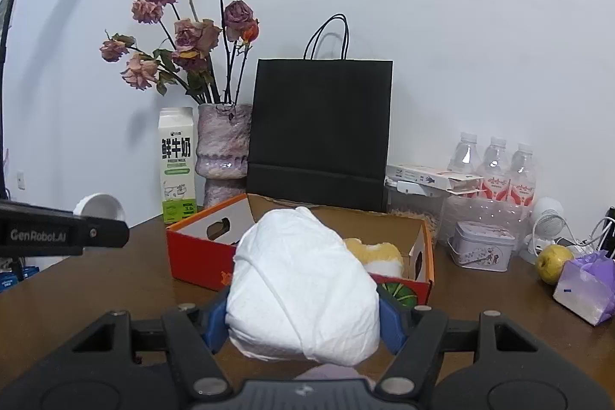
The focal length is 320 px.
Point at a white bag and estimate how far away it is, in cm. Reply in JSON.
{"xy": [300, 296], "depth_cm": 12.0}
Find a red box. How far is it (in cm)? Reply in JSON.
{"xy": [203, 241], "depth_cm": 36.1}
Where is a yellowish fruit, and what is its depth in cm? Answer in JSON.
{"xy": [553, 257], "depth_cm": 39.8}
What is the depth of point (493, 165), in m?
0.525
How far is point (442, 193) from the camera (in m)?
0.483
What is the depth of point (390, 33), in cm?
53.6
